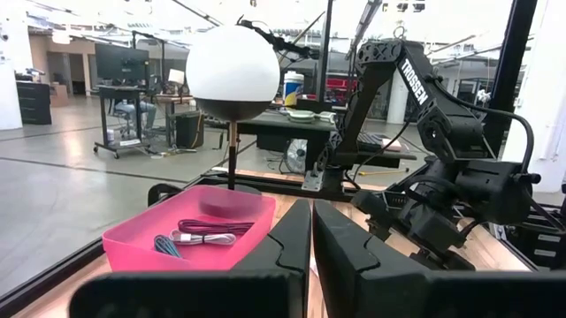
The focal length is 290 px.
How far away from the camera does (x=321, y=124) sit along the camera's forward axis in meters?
1.142

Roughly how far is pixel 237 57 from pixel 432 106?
41.0 cm

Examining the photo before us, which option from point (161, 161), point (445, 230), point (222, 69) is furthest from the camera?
point (161, 161)

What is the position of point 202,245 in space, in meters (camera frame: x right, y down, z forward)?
(-0.156, 0.157, 0.538)

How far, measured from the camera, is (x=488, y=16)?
13.641 feet

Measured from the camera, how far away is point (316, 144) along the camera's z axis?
110.6 cm

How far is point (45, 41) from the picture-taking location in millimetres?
4975

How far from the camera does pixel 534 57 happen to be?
10.849 ft

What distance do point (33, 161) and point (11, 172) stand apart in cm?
40.0

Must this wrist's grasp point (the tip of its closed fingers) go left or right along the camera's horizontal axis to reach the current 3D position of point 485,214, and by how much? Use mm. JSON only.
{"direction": "right", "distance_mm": 235}

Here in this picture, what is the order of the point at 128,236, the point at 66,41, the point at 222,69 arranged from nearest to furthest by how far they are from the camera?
the point at 128,236
the point at 222,69
the point at 66,41

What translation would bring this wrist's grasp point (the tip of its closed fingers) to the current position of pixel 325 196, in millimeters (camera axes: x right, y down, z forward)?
(103, 81, 716)

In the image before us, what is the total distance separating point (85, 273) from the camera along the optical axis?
1.476 feet

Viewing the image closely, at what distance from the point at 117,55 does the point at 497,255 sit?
454.7 cm

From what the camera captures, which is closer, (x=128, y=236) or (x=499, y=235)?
(x=128, y=236)

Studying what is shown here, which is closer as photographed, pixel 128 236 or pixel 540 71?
pixel 128 236

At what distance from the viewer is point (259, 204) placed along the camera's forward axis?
64.1 centimetres

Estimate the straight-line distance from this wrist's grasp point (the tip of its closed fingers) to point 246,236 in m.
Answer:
0.375

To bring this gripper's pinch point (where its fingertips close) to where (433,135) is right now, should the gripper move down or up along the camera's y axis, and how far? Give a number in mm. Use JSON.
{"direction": "up", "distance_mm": 56}

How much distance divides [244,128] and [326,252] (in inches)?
46.67

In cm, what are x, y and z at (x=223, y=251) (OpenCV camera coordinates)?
(-11.5, 16.5, 52.7)

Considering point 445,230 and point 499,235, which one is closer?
point 445,230

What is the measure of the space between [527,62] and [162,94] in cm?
500.9

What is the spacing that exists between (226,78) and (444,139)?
44.0 centimetres

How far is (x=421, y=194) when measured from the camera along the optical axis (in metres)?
0.402

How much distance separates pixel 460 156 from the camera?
14.90 inches

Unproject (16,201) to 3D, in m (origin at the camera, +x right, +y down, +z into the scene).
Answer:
(-2.450, 0.366, 2.577)
